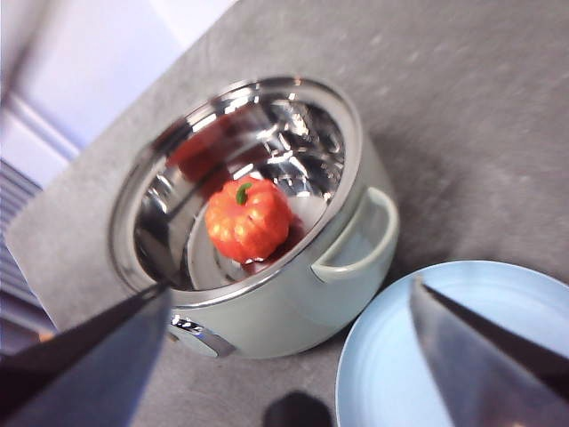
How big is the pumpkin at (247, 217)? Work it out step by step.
Actual size ≈ 7.4 cm
Endpoints: (217, 247), (278, 189)
Apparent size = √((278 − 217)² + (247 − 189)²) = 84 px
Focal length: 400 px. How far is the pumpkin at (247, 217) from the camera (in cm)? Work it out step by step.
Depth = focal length × actual size / apparent size = 400 × 7.4 / 84 = 35.2 cm
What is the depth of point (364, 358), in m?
0.330
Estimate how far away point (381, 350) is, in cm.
33.2
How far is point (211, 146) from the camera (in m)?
0.414
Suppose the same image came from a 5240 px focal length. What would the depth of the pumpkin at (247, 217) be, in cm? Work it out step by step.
Depth = focal length × actual size / apparent size = 5240 × 7.4 / 84 = 461.6 cm
